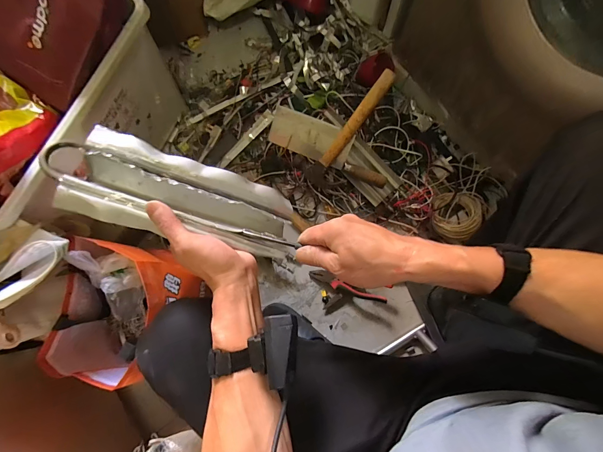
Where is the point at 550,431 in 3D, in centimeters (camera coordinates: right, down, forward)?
(21.1, 17.4, 26.3)

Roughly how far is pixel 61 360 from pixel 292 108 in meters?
0.730

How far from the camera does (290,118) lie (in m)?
0.810

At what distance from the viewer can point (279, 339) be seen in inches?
12.39

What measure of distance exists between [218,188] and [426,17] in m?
0.607

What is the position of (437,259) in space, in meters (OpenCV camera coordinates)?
(0.127, 0.031, 0.290)

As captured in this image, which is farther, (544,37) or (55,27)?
(55,27)

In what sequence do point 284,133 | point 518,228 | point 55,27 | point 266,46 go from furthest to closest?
point 266,46 > point 284,133 > point 55,27 > point 518,228

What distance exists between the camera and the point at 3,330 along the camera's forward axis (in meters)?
0.424

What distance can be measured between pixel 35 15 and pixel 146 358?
59.5cm

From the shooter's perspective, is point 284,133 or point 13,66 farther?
point 284,133

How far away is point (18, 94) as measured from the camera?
1.898 ft

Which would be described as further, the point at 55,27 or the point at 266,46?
the point at 266,46

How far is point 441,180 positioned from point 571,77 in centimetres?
34.5

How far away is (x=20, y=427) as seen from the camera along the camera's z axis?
1.708 feet

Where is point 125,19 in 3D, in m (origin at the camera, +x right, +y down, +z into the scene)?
(-0.331, -0.388, 0.582)

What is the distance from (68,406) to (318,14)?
3.590ft

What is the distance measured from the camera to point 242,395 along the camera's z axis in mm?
307

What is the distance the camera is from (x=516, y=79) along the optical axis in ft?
1.757

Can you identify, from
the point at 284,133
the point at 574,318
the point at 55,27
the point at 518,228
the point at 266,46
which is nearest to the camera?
the point at 574,318

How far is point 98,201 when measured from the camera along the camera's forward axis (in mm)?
332

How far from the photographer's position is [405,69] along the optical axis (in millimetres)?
805

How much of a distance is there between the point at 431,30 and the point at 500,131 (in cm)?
26.1
